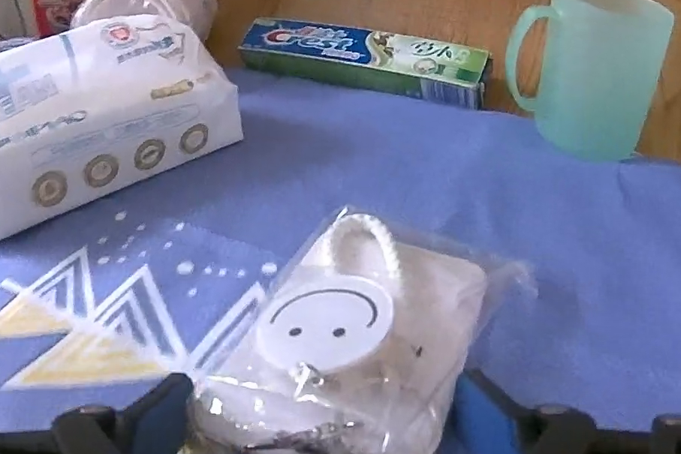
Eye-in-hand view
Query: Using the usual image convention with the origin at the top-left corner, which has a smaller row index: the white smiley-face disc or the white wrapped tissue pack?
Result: The white wrapped tissue pack
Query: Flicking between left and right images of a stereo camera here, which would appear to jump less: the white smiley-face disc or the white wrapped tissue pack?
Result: The white wrapped tissue pack
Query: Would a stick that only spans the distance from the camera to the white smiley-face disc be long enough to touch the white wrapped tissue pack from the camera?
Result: No
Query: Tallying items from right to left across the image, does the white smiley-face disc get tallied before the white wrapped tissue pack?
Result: Yes
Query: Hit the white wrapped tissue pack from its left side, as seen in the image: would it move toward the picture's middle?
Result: Yes
